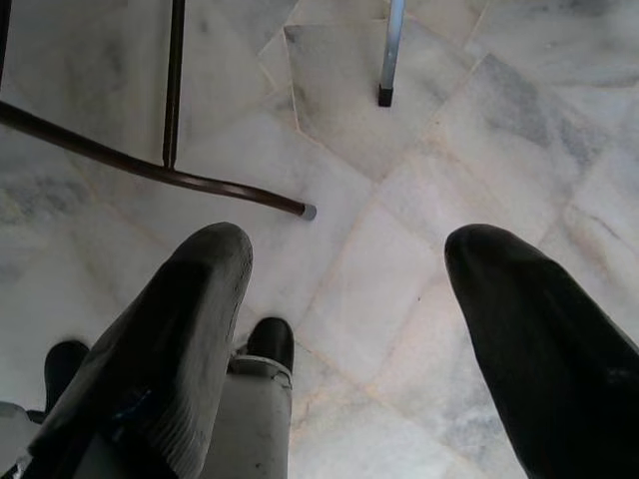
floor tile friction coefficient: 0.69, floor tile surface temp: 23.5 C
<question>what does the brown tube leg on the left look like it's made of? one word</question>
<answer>Metal</answer>
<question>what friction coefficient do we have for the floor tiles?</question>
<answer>0.69</answer>
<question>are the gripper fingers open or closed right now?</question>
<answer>The gripper fingers are open with a wide gap between them.</answer>
<question>how far away is the spot at 619,135 from the camera in this shot
Tell me briefly.</question>
<answer>71.4 cm.</answer>
<question>How far away does the spot at 535,227 sit from the point where this was shot? Answer in a sentence.</question>
<answer>It's roughly 67.7 cm from the lens.</answer>
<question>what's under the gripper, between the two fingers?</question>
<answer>The tiled floor is under the gripper.</answer>
<question>What depth does the camera see the spot at 111,285 at? Tell me briefly.</question>
<answer>Depth: 64.5 cm.</answer>
<question>Does the gap between the lens and the dark metal bar near 151,170 exceed 23 cm? Yes or no?</question>
<answer>yes</answer>
